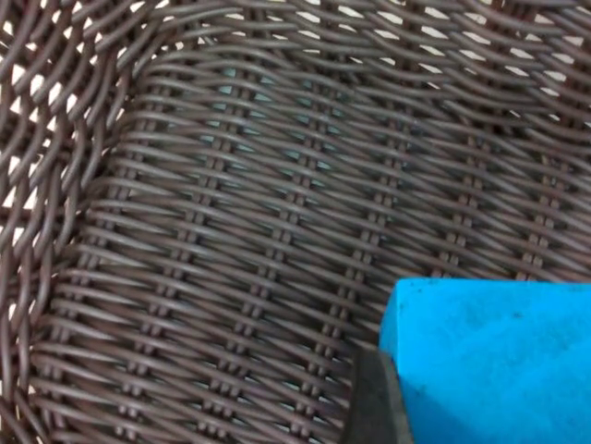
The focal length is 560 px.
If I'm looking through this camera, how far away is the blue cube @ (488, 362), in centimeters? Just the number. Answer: 10.3
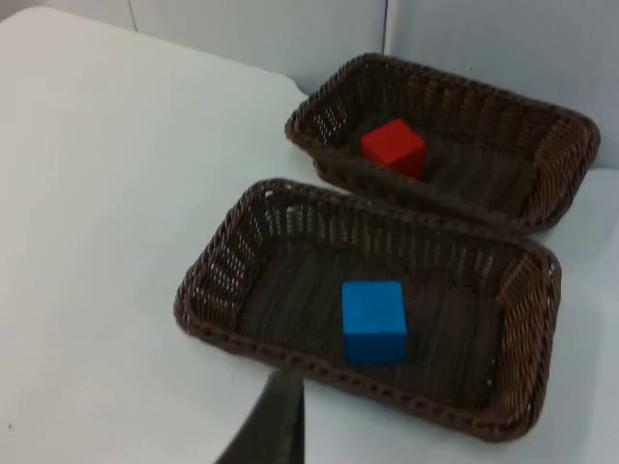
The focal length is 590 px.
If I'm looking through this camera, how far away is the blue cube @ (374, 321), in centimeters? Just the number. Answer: 46.6
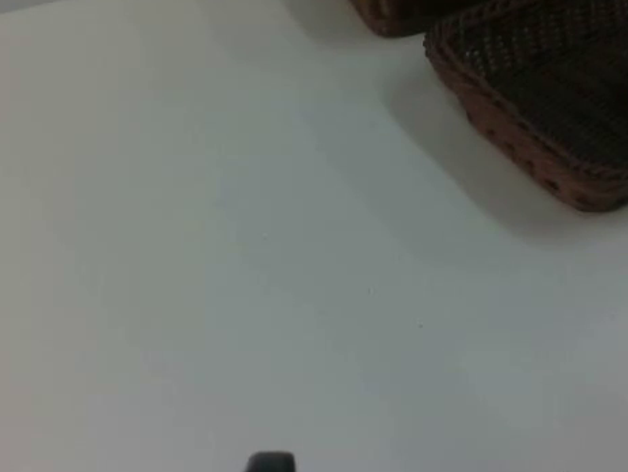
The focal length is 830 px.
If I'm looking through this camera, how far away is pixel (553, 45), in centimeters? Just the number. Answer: 63.0
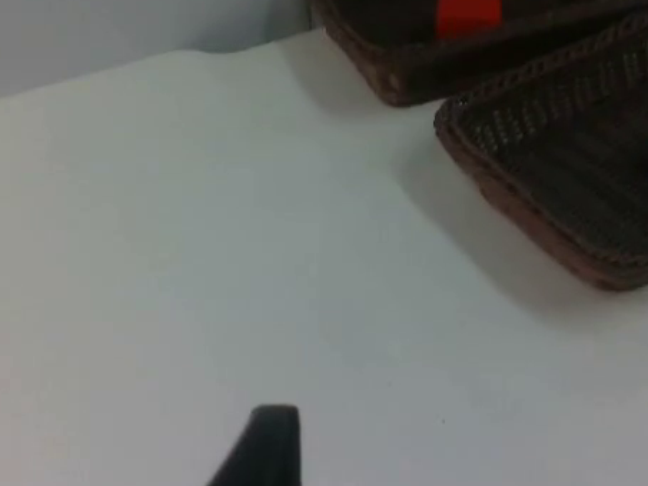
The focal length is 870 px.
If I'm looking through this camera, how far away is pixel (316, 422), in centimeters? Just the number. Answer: 50.7
